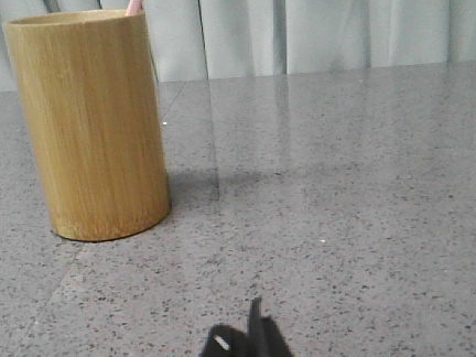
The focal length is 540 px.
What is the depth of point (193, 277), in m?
0.297
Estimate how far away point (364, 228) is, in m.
0.332
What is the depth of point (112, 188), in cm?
32.9
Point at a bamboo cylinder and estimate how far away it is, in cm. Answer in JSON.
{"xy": [82, 67], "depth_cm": 29.5}
